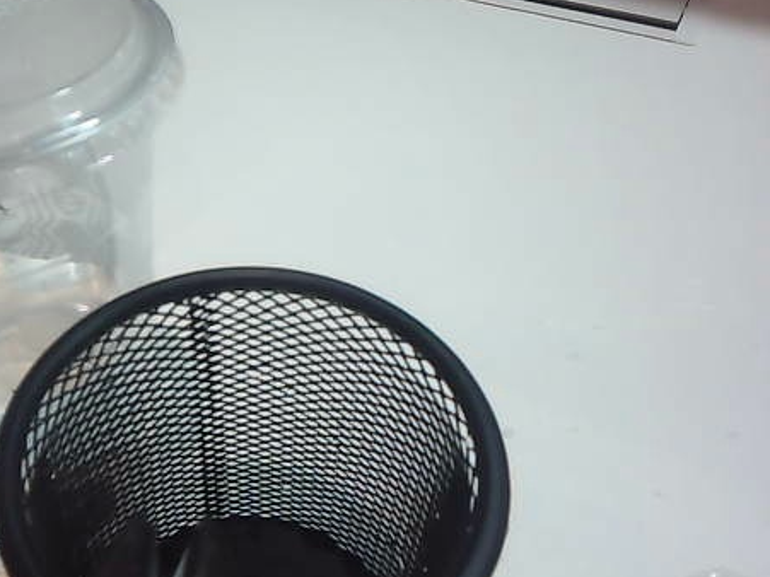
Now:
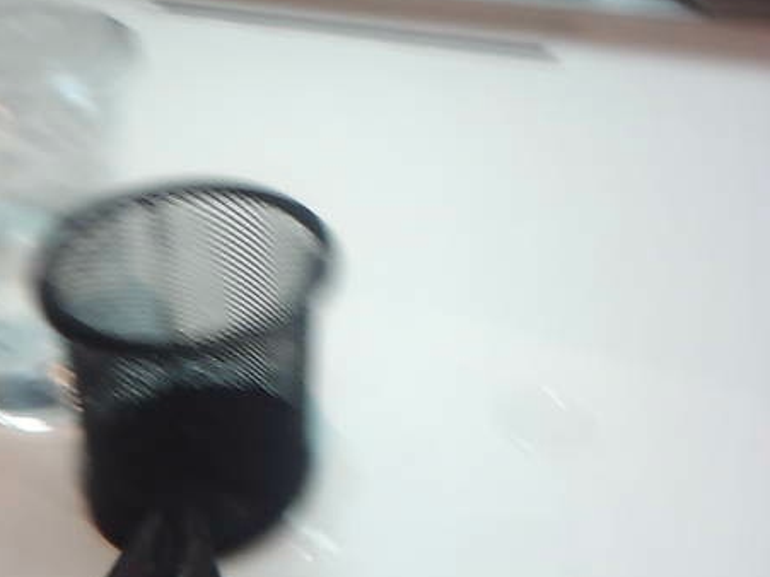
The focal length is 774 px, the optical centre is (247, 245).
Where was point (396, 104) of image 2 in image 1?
[485, 86]
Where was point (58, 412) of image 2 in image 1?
hidden
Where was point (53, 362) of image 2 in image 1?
hidden
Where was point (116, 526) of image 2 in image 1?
out of view
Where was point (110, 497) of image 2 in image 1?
out of view
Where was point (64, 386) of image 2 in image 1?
hidden
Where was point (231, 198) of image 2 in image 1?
[317, 301]
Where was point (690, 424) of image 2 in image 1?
out of view
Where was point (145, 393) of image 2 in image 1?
out of view
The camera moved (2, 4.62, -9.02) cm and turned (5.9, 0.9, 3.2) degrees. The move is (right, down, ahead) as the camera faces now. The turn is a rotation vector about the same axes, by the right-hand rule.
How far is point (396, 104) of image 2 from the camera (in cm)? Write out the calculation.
Match in image 1: (485, 86)
Lens distortion: small
With the camera's turn undone = (485, 86) rotated by (-5.9, -0.9, -3.2) degrees = (461, 156)
Parallax in x = 461 - 396 = 65 px
Pixels from centre = 461 - 247 = 214 px
Depth = (focal length * move right - pixels from centre * move ahead) / parallax = (774 * 2 - 214 * (-9.02)) / 65 = (1548 - (-1930.28)) / 65 = 3478.28 / 65 = 53.5 cm
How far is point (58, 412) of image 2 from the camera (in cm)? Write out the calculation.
Match in image 1: hidden, so can't triangulate
Depth ≈ 30.6 cm
